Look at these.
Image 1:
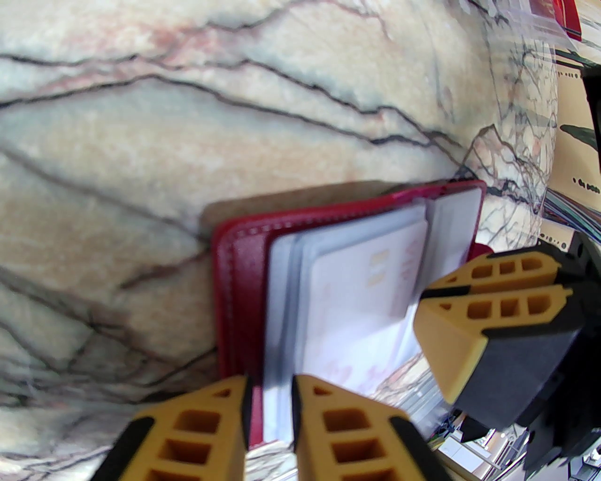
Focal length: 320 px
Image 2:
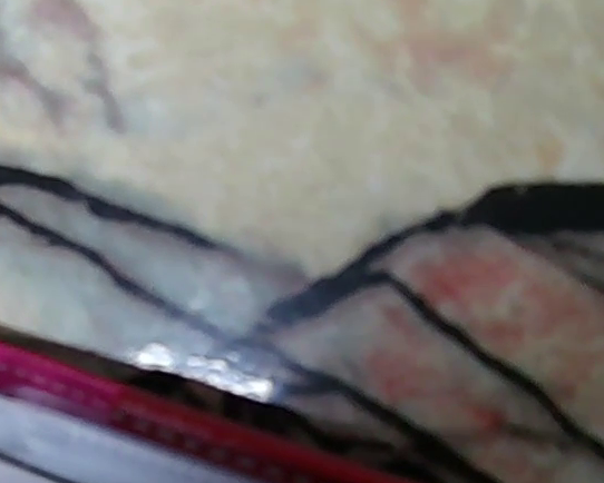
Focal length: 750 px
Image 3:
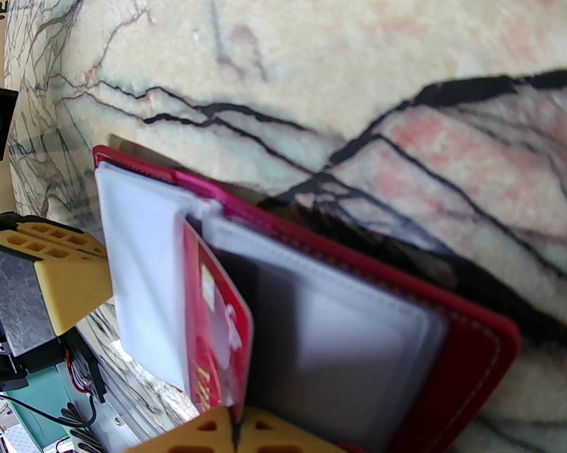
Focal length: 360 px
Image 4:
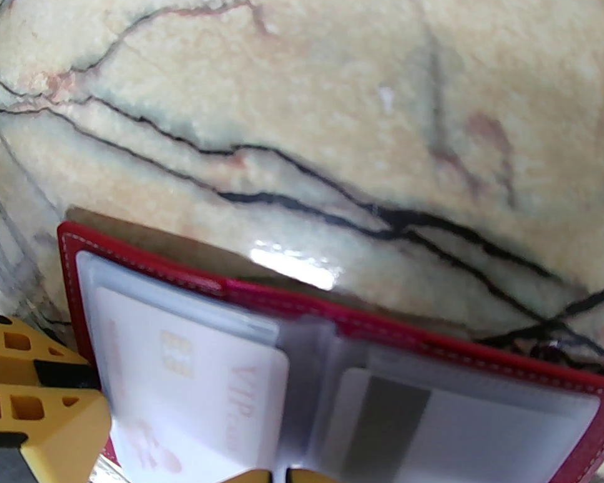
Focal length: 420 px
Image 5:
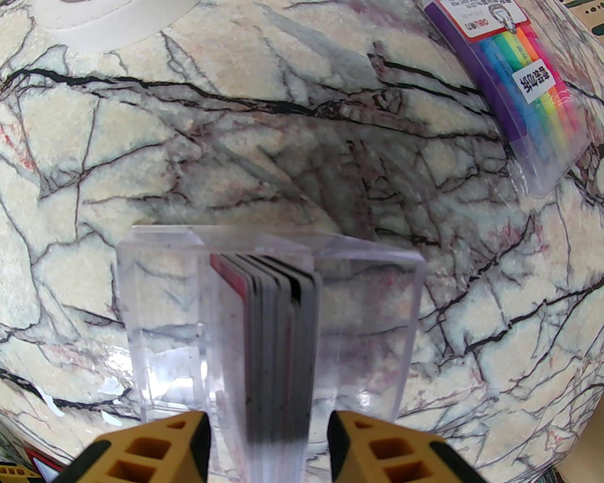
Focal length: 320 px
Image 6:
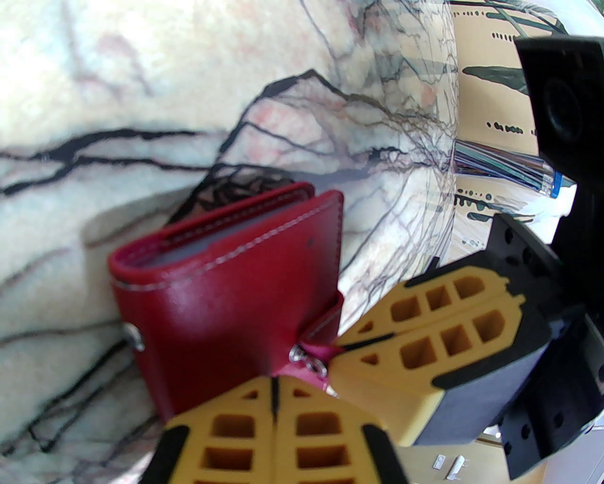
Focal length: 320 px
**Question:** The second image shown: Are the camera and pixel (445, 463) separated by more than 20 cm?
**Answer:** Nope.

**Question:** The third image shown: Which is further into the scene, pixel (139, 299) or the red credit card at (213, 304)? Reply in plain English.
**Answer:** Pixel (139, 299) is further.

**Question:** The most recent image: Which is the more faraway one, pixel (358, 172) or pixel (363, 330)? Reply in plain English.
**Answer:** That's pixel (358, 172).

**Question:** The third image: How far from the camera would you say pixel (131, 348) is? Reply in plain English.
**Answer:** I'd estimate 15.2 cm.

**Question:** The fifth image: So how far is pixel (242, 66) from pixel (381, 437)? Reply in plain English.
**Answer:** Estimated: 16.1 cm.

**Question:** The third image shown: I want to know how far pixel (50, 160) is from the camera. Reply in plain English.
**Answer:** 21.7 cm or so.

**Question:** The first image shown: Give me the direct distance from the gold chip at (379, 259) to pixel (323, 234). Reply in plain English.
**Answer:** I get 2.7 cm.

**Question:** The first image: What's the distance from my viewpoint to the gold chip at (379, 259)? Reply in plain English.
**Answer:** 9.3 cm or so.

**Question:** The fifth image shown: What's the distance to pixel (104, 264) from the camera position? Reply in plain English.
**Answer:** 15.1 cm.

